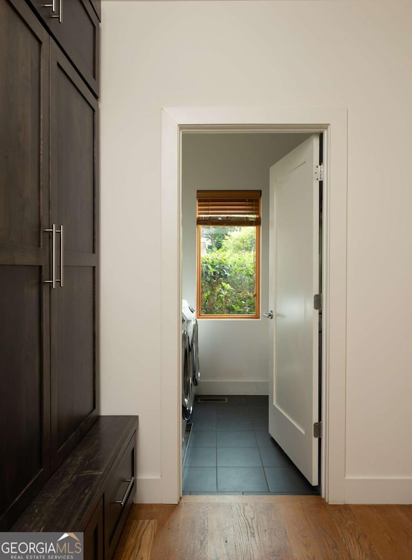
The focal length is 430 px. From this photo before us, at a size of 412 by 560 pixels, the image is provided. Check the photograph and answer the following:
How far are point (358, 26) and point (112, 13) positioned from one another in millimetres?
1313

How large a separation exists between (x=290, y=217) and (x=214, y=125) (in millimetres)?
856

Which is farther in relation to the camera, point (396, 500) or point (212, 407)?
point (212, 407)

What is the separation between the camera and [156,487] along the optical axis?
234cm

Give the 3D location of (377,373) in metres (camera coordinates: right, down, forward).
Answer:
(0.93, 0.51, 2.35)

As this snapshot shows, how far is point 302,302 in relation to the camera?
2646 mm

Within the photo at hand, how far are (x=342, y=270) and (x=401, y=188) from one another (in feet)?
1.79

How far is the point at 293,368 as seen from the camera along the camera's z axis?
2797 millimetres

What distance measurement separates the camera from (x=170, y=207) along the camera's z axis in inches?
91.2

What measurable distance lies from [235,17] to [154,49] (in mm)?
468

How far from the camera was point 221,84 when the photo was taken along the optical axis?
2.33 meters

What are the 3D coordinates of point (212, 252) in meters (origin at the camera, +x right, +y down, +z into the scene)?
(0.07, -0.28, 4.46)

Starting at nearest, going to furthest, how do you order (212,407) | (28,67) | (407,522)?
1. (28,67)
2. (407,522)
3. (212,407)

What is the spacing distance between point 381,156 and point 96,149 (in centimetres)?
151

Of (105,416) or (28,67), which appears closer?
(28,67)

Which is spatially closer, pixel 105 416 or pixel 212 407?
pixel 105 416

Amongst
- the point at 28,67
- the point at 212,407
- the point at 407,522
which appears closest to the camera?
the point at 28,67

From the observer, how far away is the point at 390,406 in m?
2.35

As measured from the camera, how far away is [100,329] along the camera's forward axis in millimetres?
2340

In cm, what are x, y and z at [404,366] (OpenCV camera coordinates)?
(108, 47, 235)

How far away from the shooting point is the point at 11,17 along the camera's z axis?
1.31 m

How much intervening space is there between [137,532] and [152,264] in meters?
1.31

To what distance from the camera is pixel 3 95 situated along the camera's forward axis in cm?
127
